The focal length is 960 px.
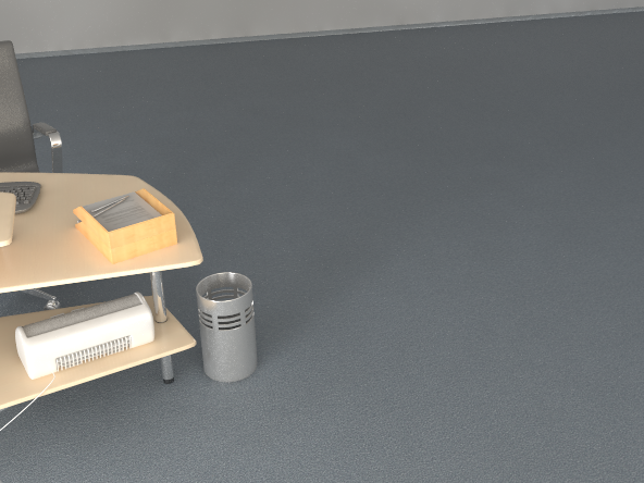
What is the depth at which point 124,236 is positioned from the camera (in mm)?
3132

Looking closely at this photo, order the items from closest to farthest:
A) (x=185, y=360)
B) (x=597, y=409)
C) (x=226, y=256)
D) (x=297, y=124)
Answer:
(x=597, y=409)
(x=185, y=360)
(x=226, y=256)
(x=297, y=124)

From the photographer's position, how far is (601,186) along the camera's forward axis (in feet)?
17.0

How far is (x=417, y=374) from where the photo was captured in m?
3.78

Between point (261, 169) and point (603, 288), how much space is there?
210 centimetres

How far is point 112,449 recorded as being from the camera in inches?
137

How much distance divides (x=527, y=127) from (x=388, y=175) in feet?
3.67

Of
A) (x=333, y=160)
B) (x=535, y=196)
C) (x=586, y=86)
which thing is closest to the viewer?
(x=535, y=196)

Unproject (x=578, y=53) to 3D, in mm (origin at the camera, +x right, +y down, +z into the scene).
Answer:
(1950, -1430, 7165)

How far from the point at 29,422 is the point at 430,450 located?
1.45 m

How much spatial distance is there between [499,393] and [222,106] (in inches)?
131

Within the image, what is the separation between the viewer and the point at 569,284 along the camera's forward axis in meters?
4.32

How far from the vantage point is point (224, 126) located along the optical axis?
6.03 meters

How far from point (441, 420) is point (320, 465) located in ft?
1.59

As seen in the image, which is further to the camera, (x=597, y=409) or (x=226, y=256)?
(x=226, y=256)

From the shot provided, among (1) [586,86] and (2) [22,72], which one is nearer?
(1) [586,86]

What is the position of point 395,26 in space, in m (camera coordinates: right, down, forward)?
(0.59, -1.75, 7.75)

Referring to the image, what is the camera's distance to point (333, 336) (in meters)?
4.03

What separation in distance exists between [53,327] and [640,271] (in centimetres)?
259

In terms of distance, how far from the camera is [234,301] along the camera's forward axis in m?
3.63

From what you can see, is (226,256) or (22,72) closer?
(226,256)

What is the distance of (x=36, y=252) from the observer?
10.6 ft

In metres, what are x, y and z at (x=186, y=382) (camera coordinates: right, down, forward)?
(-0.52, 0.54, 3.80)
